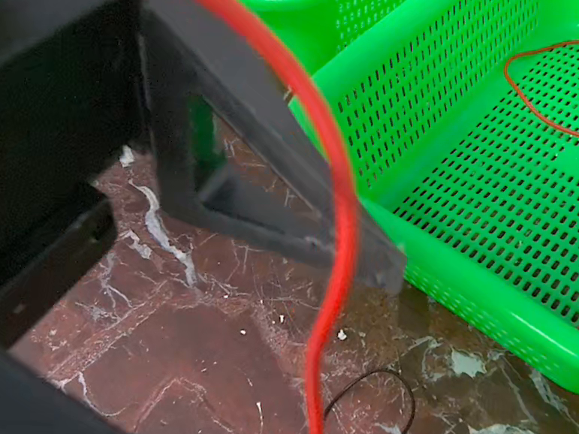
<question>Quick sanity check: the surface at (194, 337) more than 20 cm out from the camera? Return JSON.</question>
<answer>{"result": true}</answer>
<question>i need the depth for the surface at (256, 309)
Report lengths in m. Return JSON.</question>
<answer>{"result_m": 0.341}</answer>
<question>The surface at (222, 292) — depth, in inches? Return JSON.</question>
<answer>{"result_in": 14.1}</answer>
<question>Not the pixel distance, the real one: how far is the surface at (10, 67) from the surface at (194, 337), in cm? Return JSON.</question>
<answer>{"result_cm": 25.5}</answer>
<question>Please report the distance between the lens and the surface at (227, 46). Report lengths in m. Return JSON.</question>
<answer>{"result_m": 0.122}</answer>
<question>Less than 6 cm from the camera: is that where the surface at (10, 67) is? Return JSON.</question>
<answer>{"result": false}</answer>
